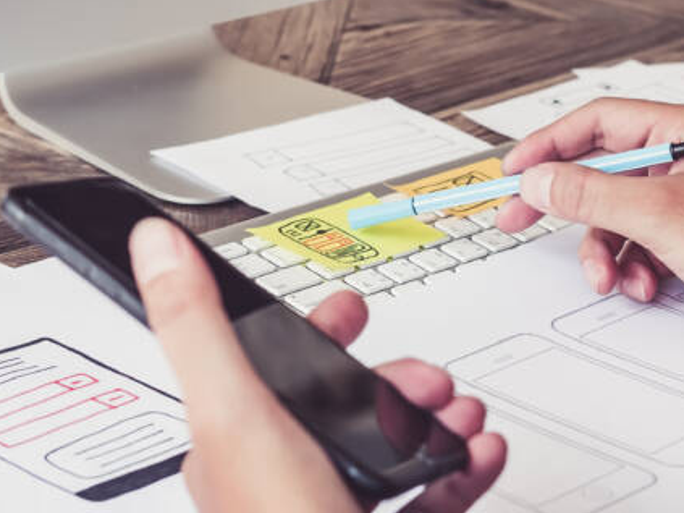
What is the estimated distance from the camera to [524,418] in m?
0.67

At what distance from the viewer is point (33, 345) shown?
74 centimetres

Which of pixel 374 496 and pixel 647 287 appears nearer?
pixel 374 496

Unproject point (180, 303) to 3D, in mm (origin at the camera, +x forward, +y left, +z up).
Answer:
(511, 51, -15)

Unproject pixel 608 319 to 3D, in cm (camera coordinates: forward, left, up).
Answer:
(76, -13, -3)

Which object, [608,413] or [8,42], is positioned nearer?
[608,413]

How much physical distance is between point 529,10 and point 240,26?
229 millimetres

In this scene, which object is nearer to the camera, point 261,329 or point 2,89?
point 261,329

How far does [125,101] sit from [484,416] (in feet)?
1.70

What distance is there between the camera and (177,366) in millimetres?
512

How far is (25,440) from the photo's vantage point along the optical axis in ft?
2.16

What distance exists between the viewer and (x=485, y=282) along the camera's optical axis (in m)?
0.80

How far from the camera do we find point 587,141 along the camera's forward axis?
85 cm

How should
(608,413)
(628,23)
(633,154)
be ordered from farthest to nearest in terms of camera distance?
(628,23) → (633,154) → (608,413)

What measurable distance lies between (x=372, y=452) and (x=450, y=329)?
0.22 m

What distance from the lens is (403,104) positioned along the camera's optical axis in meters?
1.05

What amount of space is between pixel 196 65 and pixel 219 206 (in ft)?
0.68

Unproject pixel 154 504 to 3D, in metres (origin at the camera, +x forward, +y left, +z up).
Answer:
(0.62, 0.07, -0.09)

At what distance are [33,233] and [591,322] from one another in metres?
0.29

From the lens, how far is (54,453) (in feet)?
2.13

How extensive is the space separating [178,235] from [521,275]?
0.31 metres

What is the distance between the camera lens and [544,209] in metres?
0.80

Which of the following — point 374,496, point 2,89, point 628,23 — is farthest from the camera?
point 628,23
